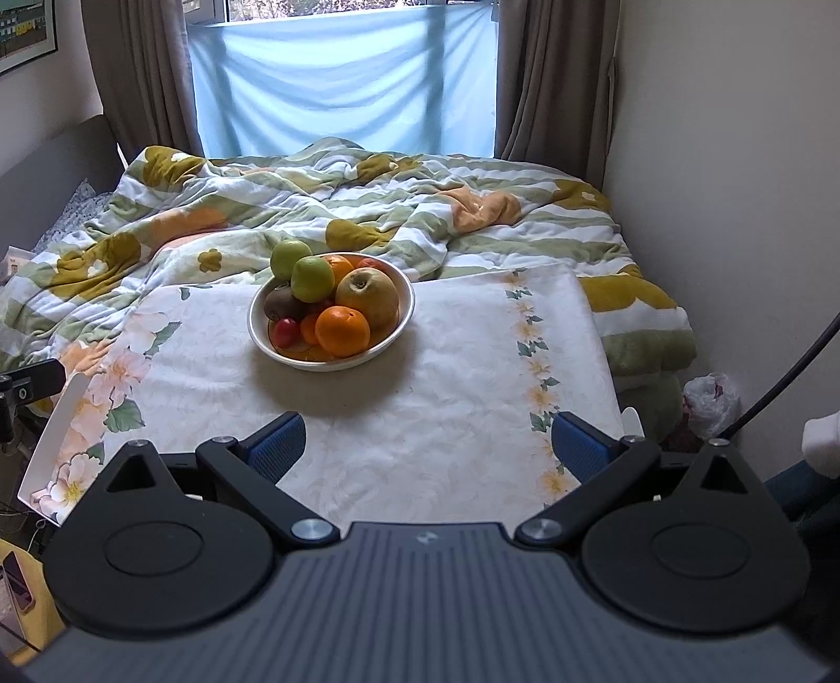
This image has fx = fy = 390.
Please work out how wide the orange at (342, 330) is. I need it in meters. Digits only. 0.055
Give me the range from the camera to the orange at (342, 330). I need it in meters. Digits only. 0.375
Which object has the greater depth, the plastic bag or the bowl? plastic bag
Estimate, in the real 3D scene, the distance from the small red fruit at (284, 333) to the plastic bag at (710, 399). I need it in meters. Digits only. 0.827
